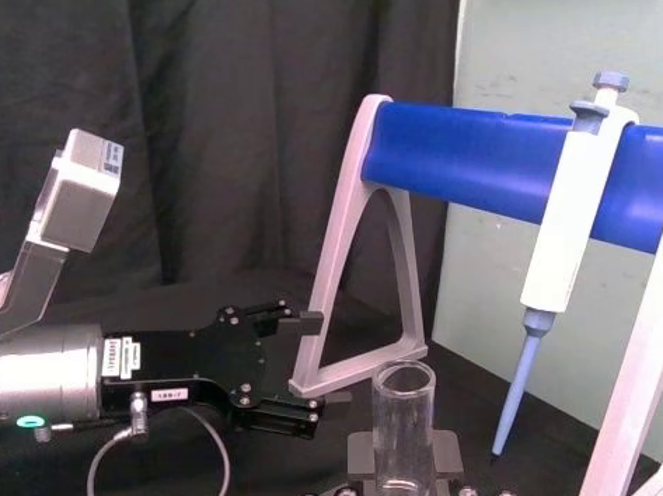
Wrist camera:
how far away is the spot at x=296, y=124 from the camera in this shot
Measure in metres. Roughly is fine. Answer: About 0.84 m.
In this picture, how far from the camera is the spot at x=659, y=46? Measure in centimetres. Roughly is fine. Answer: Close to 66 cm.
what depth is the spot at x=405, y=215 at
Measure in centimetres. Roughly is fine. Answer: 54 cm or so.
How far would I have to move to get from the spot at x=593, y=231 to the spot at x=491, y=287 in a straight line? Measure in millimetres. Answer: roughly 646 mm
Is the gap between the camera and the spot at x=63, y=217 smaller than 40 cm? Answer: yep
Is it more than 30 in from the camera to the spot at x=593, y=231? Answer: nope
